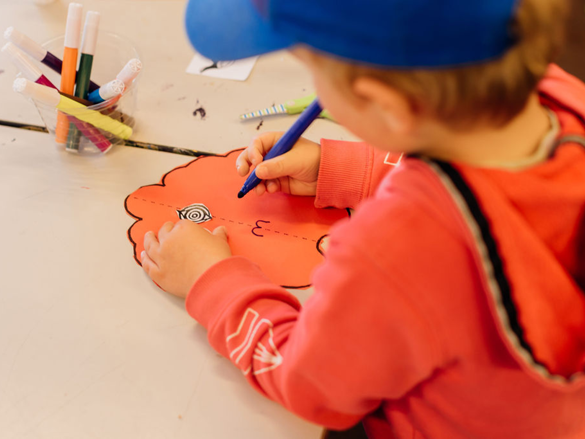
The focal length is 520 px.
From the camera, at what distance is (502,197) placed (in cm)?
36

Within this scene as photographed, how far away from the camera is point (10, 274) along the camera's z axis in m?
0.59

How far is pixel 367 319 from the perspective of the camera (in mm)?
385

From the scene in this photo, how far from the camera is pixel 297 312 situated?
0.54 meters

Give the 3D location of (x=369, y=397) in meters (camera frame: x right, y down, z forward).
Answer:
(0.07, 0.15, 0.44)

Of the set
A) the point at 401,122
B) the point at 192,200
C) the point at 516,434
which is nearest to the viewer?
the point at 401,122

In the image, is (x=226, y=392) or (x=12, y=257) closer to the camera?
(x=226, y=392)

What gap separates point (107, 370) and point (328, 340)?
247 millimetres

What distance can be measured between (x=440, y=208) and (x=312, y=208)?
32 cm

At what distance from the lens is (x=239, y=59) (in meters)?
0.42

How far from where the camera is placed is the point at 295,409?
462 millimetres

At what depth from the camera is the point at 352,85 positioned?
34 centimetres

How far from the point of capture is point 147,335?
55 centimetres

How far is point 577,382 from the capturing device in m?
0.38

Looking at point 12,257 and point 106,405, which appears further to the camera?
point 12,257

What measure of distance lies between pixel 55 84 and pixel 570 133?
2.13 ft

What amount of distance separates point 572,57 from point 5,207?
1.64 m

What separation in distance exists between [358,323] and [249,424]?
0.57 ft

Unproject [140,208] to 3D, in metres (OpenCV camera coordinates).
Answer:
(-0.19, -0.01, 0.66)

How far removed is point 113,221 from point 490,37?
0.49 m

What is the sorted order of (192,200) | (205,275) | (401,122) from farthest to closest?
(192,200) → (205,275) → (401,122)

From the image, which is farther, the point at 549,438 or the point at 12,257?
the point at 12,257

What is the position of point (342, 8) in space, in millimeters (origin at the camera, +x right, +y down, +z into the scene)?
(28, -118, 293)
